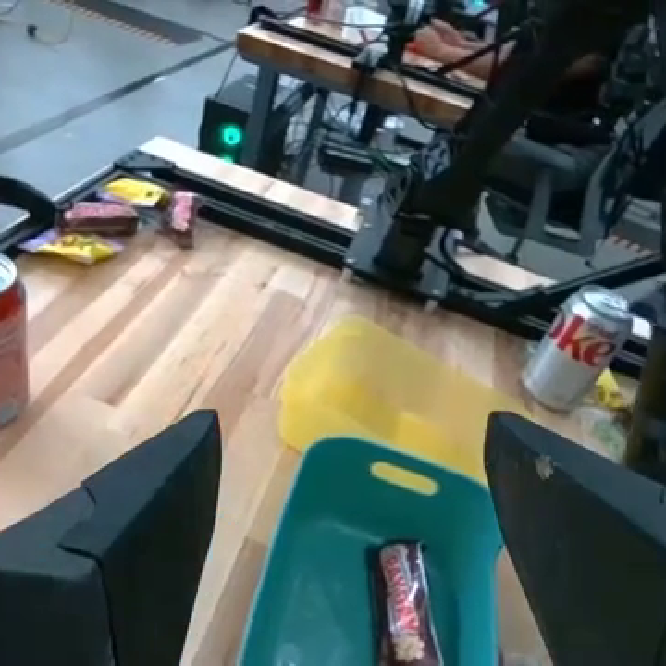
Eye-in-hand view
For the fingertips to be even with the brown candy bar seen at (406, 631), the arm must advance 18.6 centimetres.
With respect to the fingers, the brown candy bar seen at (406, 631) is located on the right.
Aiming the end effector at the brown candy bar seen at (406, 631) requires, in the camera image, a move down.
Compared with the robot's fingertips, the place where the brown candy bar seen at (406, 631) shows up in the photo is lower.
